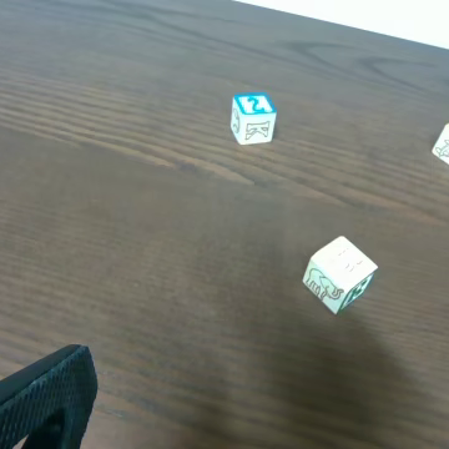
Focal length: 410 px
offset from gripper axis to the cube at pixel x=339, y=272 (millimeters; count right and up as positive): (+37, -56)
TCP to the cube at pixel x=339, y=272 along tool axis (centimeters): 12.8
